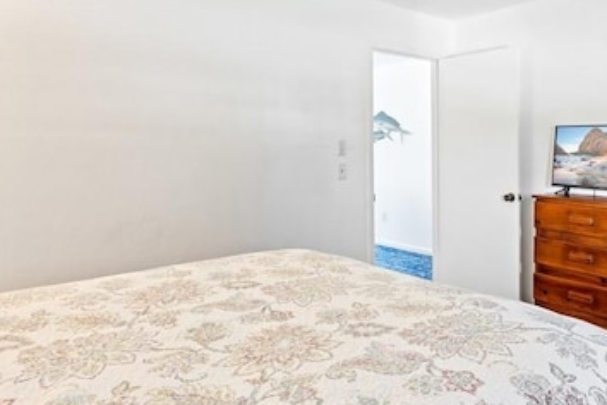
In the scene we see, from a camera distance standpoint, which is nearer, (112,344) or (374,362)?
(374,362)

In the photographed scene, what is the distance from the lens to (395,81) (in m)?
6.03

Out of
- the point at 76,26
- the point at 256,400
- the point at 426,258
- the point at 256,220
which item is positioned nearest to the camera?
the point at 256,400

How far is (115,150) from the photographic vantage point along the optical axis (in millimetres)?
2693

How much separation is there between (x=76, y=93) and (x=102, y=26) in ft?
1.13

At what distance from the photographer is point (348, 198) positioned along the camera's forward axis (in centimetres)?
346

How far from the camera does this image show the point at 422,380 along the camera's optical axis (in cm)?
105

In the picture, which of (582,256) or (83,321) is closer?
(83,321)

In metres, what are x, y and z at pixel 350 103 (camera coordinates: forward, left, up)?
(3.43, -0.33, 0.66)

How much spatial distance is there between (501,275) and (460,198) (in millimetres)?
646

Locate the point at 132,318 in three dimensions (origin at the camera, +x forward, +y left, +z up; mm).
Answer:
(1573, 447, -306)

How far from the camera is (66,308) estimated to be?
1.69m

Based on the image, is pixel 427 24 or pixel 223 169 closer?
pixel 223 169

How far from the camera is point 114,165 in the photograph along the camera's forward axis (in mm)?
2694

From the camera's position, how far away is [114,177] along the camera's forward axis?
2700 mm

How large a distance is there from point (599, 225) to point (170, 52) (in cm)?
253

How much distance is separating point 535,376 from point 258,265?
1282 millimetres

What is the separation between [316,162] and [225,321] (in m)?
1.92

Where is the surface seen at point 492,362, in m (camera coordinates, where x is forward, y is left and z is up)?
(1.10, -0.41, -0.34)

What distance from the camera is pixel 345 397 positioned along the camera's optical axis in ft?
3.31

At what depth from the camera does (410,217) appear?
5.84 m

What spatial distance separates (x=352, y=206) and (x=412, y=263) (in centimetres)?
204

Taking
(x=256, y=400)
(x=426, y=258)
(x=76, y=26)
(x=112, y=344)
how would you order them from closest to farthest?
(x=256, y=400)
(x=112, y=344)
(x=76, y=26)
(x=426, y=258)
